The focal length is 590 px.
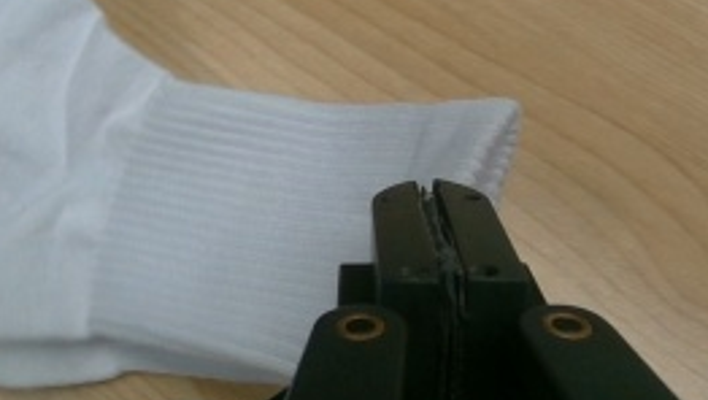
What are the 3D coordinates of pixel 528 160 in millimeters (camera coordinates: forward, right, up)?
(181, 54, 12)

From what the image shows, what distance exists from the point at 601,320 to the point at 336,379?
3.4cm

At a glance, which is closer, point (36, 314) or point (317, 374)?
point (317, 374)

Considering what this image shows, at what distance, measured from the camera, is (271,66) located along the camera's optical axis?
20.5cm

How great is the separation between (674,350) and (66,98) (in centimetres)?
18.8

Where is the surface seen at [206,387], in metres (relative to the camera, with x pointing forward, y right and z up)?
(0.158, -0.039, -0.050)

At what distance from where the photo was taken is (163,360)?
155 mm

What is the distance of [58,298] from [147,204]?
0.035 m

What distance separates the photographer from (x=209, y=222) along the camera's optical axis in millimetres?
162

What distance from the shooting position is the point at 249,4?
8.55 inches

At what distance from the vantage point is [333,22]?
210 mm

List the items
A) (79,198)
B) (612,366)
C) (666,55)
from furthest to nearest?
(666,55)
(79,198)
(612,366)

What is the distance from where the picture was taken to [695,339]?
15.5cm

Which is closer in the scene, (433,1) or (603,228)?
(603,228)

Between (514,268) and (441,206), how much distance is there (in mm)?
24

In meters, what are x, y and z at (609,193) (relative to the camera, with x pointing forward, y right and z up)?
(0.174, 0.077, 0.002)

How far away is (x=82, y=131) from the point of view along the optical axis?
175 millimetres

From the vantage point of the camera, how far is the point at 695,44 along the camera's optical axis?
19.3 centimetres

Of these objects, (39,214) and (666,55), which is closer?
(39,214)

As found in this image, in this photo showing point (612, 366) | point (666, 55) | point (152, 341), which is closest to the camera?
point (612, 366)

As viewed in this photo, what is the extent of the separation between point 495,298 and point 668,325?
107 millimetres

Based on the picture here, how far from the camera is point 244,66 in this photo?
20.6cm

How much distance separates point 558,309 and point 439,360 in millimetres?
17
